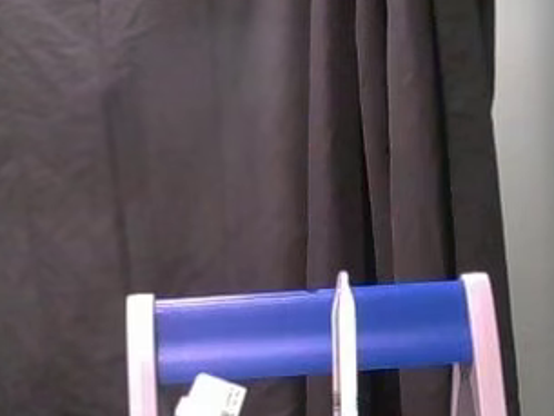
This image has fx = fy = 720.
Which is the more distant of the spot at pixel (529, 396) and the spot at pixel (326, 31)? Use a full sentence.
Between the spot at pixel (529, 396) and the spot at pixel (326, 31), the object deeper in the scene is the spot at pixel (529, 396).
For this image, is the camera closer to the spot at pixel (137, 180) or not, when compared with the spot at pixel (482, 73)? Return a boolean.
False
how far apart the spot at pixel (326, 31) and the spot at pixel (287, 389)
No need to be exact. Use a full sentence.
In the real scene, the spot at pixel (326, 31) and the spot at pixel (287, 389) are separated by 0.6 m, point to point.
